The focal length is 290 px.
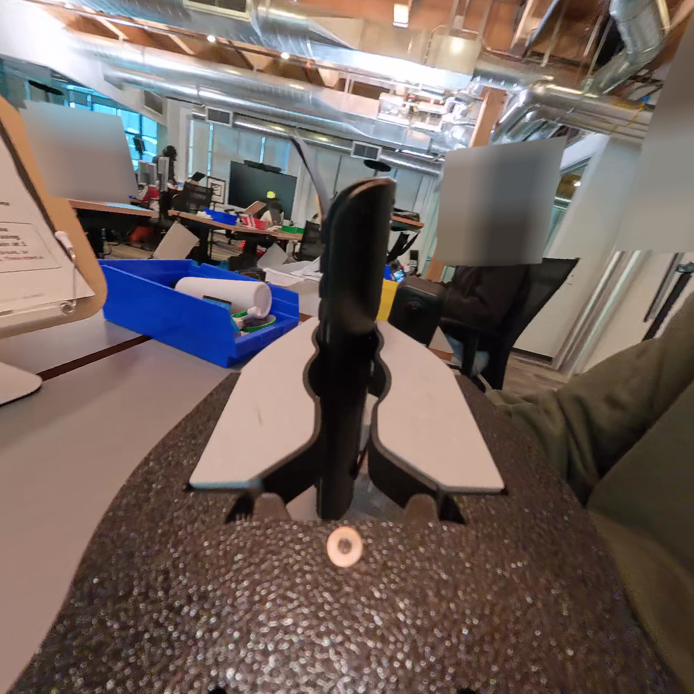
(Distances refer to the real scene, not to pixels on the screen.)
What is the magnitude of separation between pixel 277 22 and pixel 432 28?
1.640 meters

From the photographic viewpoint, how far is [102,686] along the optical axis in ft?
0.118

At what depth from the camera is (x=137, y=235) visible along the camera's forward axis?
4.118 meters

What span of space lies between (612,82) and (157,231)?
4.927m

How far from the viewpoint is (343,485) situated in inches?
5.31

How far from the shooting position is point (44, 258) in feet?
0.965

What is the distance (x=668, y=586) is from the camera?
226 mm

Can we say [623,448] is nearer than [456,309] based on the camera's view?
Yes

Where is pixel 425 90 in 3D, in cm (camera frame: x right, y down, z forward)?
(90.0, -293.2, 333.4)

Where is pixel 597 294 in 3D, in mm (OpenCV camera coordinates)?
(2819, -592, 3279)

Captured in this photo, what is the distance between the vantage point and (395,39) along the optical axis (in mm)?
2798

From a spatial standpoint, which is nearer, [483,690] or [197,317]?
[483,690]

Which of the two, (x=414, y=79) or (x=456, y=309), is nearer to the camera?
(x=456, y=309)

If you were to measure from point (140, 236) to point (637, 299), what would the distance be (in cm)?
604.1

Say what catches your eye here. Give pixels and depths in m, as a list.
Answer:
- seated person [484, 300]: 1.039 m
- blue bin [188, 311]: 0.435 m
- clipboard stand [93, 283]: 0.341 m
- grey table [94, 432]: 0.290 m
- long black remote control [351, 338]: 0.106 m

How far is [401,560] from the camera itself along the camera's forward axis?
47 mm

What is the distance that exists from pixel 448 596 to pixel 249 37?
4529 millimetres

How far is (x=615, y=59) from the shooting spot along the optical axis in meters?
2.400
